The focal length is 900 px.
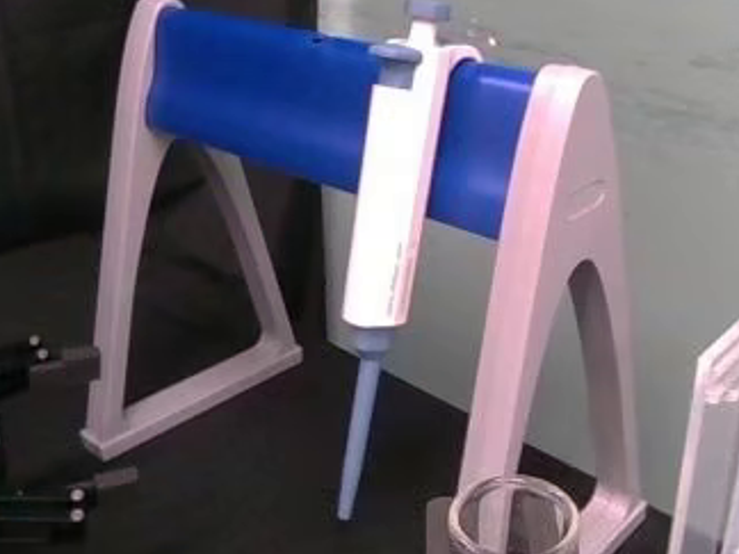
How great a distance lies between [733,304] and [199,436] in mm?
473

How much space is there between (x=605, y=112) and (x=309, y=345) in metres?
0.415

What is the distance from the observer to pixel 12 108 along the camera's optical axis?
0.821 meters

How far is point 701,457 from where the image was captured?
0.329 meters

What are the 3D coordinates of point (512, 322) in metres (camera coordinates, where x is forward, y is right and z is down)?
(0.357, 0.057, 0.018)

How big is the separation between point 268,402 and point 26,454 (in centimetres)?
15.9

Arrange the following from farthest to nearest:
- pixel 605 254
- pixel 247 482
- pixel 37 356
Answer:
pixel 247 482, pixel 37 356, pixel 605 254

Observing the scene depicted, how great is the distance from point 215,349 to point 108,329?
15.5cm

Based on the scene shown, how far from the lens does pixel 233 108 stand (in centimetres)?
47.8

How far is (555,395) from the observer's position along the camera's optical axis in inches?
38.60

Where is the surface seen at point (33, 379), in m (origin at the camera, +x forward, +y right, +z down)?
(0.462, -0.167, 0.051)

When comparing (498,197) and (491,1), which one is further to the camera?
(491,1)

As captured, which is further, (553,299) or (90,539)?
(90,539)

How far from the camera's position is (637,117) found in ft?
2.557

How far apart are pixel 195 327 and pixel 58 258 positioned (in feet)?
0.647

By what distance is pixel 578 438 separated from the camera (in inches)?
38.51

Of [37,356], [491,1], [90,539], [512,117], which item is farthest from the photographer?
[491,1]

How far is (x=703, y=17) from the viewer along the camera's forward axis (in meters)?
0.702

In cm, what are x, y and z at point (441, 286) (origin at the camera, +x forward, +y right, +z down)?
(107.3, 8.7, 1.0)

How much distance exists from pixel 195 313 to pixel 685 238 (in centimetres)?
43.4

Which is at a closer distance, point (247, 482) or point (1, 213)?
point (247, 482)

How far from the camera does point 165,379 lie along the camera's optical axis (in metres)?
0.682

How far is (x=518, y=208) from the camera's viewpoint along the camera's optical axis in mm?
350
